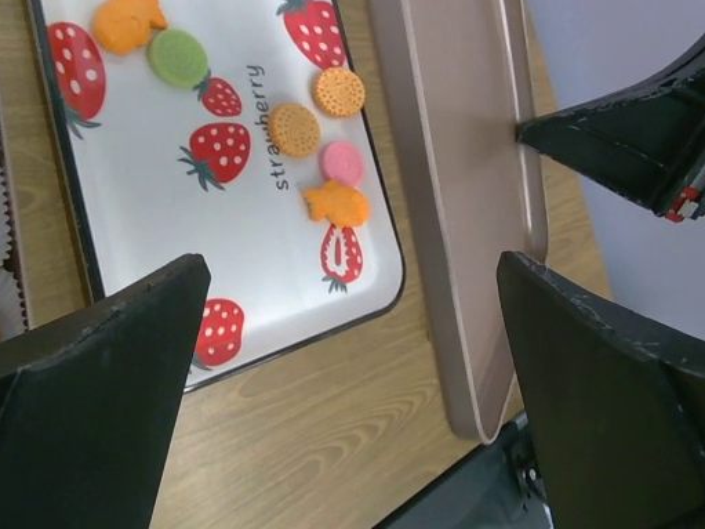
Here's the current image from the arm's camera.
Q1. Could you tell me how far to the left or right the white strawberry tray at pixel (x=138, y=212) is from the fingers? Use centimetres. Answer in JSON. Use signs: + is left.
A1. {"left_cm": 14.4}

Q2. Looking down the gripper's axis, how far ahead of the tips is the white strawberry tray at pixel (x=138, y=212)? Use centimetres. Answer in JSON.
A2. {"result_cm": 14.3}

